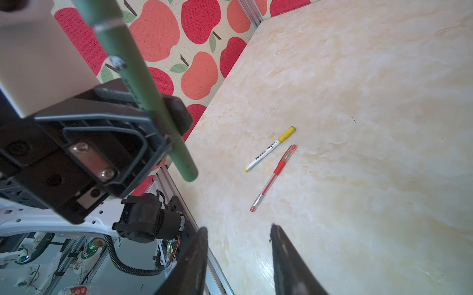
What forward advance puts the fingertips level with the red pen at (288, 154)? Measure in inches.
Approximately 8.8 in.
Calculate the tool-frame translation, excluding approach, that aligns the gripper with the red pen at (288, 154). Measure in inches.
The in-plane displacement from the gripper axis to the red pen at (288, 154) amounts to 4.1 in to the right and 3.4 in down.
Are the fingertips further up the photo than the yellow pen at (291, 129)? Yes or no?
No.
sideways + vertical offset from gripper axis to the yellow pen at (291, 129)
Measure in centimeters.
It's 11.5 cm to the right and 5.1 cm down in the gripper's frame.
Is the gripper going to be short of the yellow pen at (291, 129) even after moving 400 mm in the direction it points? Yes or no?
No.
